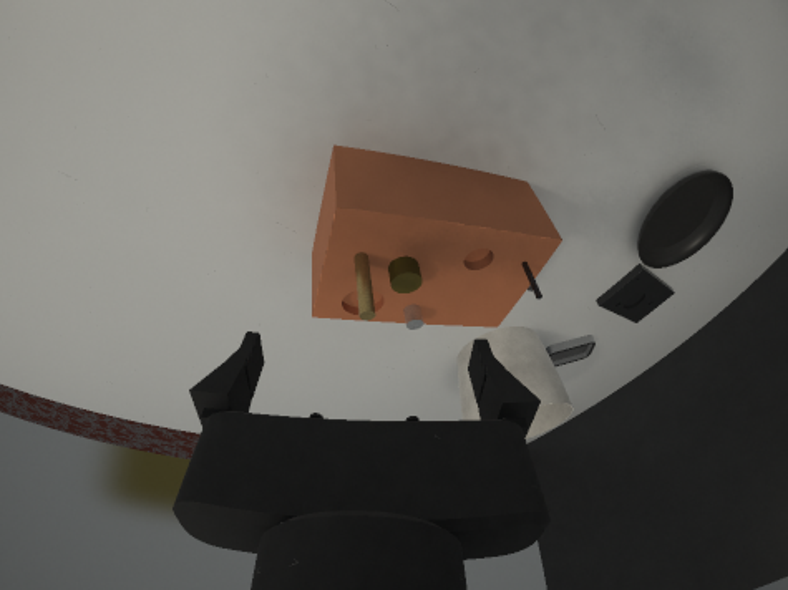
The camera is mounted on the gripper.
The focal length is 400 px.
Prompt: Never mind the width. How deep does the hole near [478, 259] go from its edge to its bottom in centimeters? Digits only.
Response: 0.9

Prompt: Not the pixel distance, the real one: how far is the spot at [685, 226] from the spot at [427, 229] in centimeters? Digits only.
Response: 39.6

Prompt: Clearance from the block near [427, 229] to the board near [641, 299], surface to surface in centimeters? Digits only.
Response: 22.2

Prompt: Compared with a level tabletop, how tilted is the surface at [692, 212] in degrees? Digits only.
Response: 0

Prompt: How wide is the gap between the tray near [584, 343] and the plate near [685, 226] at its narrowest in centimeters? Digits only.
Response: 18.2

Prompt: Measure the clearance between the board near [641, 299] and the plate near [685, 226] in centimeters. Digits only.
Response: 1.4

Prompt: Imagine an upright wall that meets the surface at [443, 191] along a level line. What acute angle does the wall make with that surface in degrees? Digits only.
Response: 0

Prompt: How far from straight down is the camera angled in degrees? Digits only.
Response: 52

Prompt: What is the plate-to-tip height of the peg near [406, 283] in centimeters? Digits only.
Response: 1.6

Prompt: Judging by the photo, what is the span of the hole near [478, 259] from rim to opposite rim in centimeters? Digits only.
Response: 2.4

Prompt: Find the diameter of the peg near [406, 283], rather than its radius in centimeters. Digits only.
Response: 2.3

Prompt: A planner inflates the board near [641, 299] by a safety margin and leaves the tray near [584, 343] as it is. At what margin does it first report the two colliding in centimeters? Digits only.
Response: 6.5

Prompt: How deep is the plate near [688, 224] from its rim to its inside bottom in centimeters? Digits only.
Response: 1.8

